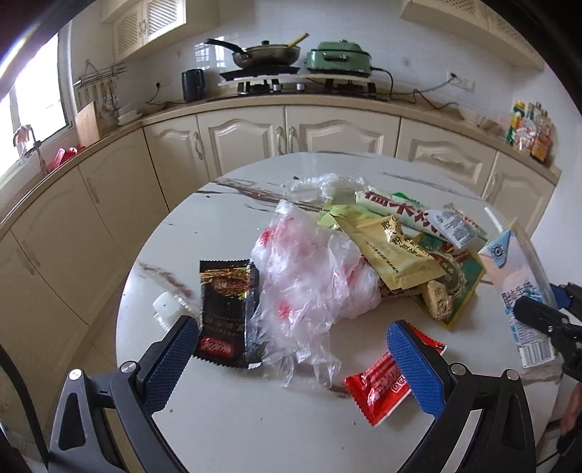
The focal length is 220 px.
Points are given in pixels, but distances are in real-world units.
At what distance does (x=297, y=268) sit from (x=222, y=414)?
0.130 m

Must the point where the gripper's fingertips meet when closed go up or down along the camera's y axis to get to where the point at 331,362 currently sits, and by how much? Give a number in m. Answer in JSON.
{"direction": "down", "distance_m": 0.044}

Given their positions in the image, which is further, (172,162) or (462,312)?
(172,162)

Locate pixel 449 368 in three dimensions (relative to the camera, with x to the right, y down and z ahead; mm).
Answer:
(60, 42, 67)

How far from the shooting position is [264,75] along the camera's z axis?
2.470ft

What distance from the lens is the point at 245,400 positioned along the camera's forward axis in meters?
0.144

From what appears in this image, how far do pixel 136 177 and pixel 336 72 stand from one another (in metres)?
1.111

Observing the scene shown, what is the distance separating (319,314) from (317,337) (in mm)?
18

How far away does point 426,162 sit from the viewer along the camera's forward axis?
71.0 cm

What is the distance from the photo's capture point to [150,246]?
0.877 feet

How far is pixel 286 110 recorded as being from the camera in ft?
2.416

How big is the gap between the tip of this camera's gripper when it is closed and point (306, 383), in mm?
61

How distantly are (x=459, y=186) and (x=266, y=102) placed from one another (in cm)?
71.0

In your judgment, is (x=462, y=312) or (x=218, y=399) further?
(x=462, y=312)

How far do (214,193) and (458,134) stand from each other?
2.686ft

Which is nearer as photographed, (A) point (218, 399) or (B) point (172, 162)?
(A) point (218, 399)

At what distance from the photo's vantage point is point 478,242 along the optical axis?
24.8 centimetres

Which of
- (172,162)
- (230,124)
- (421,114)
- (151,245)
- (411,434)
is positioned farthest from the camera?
(172,162)

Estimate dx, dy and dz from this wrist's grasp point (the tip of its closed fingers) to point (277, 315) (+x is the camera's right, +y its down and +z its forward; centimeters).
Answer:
(-1.1, 1.0, 4.9)

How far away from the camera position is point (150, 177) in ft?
3.678

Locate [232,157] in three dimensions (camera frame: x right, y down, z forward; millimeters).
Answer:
(-263, -448, 951)

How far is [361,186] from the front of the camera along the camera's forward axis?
0.325m

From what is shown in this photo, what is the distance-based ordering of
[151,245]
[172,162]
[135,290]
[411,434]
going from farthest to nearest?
[172,162] → [151,245] → [135,290] → [411,434]

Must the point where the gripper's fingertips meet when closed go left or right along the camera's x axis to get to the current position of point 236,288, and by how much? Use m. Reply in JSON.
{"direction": "left", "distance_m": 0.047}

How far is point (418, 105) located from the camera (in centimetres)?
82.1

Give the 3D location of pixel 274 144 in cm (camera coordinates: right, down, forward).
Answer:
(-7.2, -45.3, 85.6)

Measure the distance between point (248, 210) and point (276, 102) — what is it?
65.2cm
